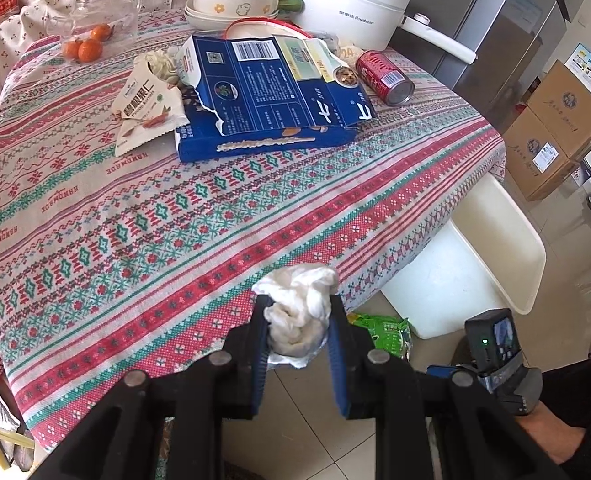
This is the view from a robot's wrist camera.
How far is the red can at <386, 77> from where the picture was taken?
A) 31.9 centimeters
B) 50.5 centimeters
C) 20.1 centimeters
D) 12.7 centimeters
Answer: A)
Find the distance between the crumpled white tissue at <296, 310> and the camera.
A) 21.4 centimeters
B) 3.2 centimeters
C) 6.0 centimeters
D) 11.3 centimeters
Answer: D)
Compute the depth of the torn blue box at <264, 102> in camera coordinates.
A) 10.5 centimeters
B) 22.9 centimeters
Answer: B)
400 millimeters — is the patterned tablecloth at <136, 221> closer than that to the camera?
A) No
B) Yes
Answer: B)
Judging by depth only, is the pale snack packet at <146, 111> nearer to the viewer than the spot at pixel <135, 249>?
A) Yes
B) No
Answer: B)
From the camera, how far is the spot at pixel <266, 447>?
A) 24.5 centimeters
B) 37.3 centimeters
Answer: B)
